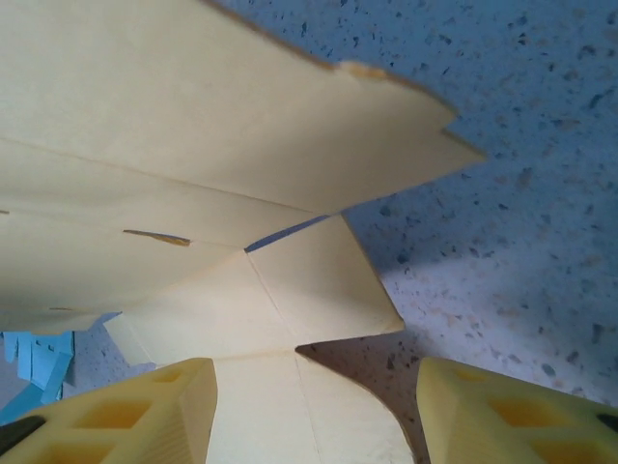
(1) How far back from the lens is pixel (540, 41)? [inches]
Solution: approx. 3.9 inches
(2) How far back from the lens is pixel (288, 208)? [inches]
Solution: approx. 3.8 inches
(3) How far back from the lens is pixel (336, 351)? [inches]
Solution: approx. 5.7 inches
